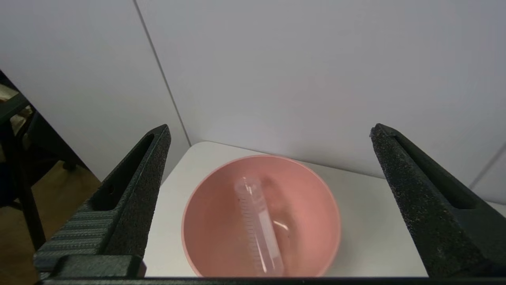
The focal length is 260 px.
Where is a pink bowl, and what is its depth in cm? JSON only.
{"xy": [301, 203], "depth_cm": 29.3}
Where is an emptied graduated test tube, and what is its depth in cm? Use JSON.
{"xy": [262, 242], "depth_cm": 28.7}
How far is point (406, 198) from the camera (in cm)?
9.1
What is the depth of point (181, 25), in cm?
28.7
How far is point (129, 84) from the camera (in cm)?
39.2
